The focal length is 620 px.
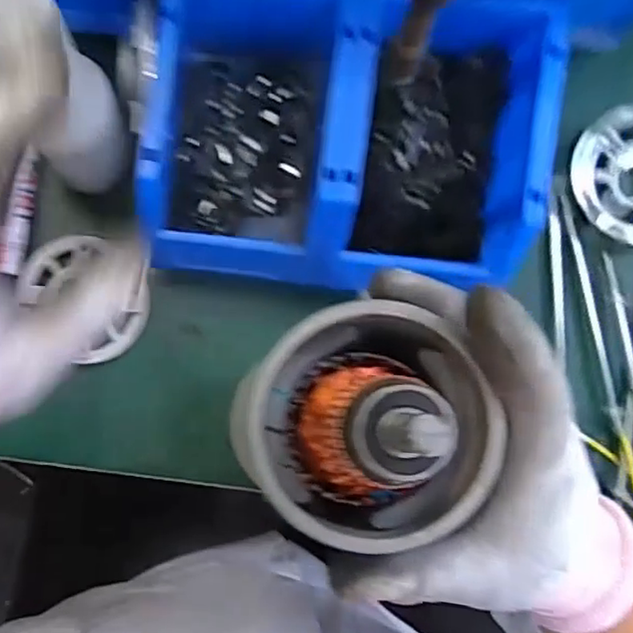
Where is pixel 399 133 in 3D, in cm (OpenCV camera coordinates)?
(4.1, -10.3, 41.0)

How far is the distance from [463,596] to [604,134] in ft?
1.014

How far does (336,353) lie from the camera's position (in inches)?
8.74

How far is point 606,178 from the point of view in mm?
435

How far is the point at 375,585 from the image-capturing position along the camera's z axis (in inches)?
8.45

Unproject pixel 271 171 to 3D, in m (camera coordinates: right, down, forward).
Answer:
(-0.035, -0.087, 0.417)

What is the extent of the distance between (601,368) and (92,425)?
0.315 metres

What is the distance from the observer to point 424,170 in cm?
40.9

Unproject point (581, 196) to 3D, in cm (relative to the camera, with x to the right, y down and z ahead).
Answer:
(15.1, -6.5, 43.4)

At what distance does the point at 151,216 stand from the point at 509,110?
0.689ft

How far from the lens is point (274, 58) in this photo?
0.427m

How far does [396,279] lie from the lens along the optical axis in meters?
0.238

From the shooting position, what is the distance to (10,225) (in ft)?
1.227

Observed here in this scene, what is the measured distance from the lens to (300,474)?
0.213 m

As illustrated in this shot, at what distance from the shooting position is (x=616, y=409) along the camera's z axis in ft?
1.380
